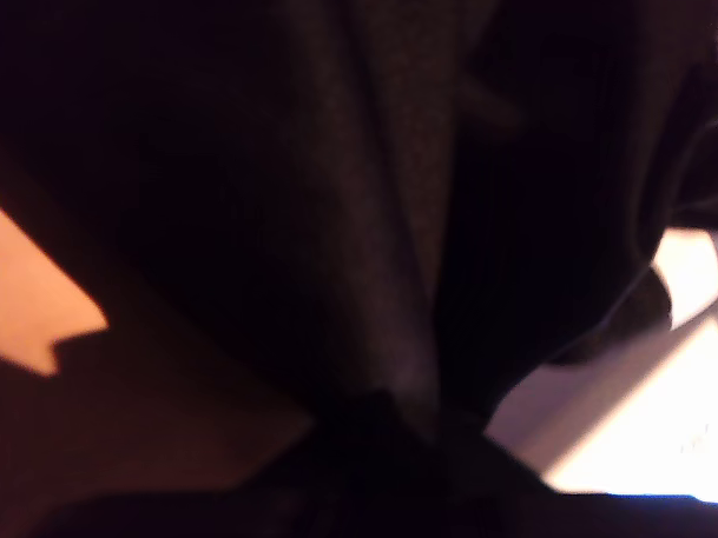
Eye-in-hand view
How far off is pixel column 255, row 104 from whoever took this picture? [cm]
11.0 cm.
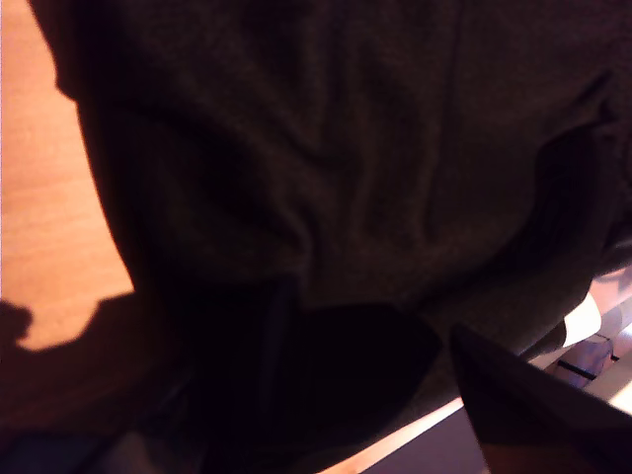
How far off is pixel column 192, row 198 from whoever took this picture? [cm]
11.5 cm.
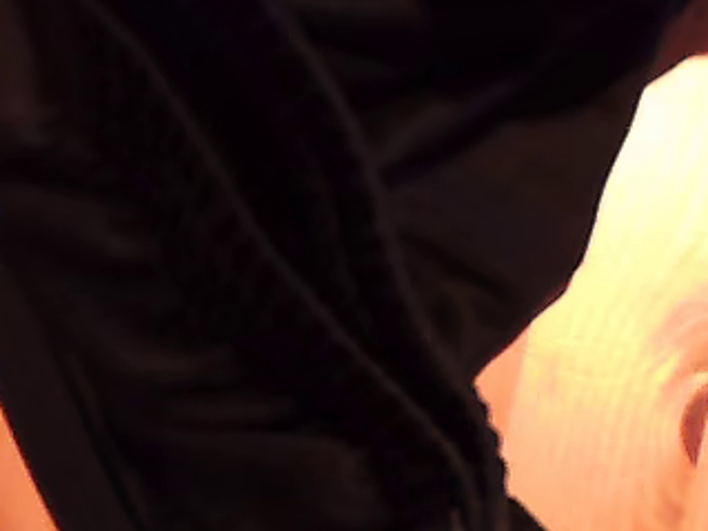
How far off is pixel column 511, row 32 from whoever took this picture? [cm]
23.0 cm.
